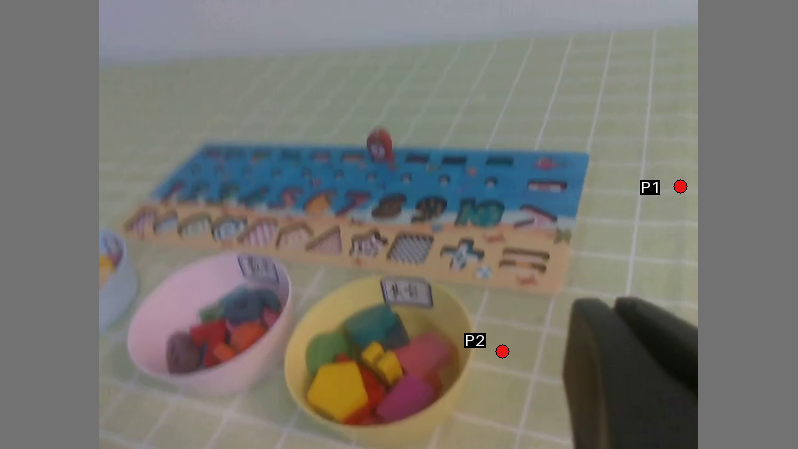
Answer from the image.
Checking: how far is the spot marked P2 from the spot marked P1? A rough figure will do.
23 cm.

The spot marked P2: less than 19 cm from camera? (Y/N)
N.

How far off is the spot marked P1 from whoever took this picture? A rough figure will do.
49 cm.

